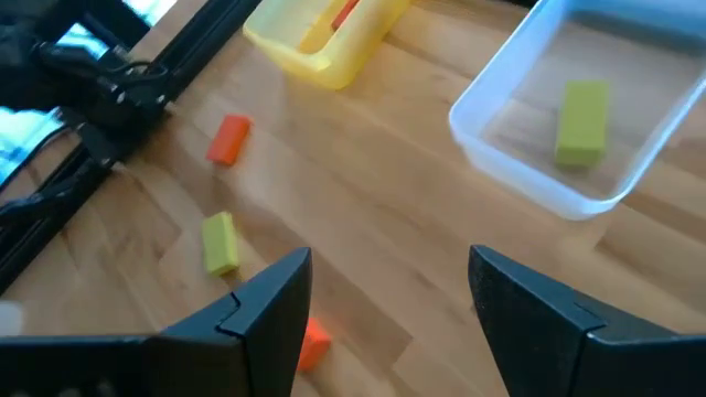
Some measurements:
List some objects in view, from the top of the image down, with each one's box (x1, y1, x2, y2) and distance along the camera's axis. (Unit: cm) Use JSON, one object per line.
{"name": "yellow plastic bin", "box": [244, 0, 410, 89], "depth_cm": 45.1}
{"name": "clear blue plastic bin", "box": [450, 0, 706, 219], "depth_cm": 30.1}
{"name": "yellow-green block", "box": [555, 81, 609, 167], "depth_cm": 26.8}
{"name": "orange block", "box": [206, 115, 252, 165], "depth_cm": 41.7}
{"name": "yellow-green block", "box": [202, 212, 239, 276], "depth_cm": 37.0}

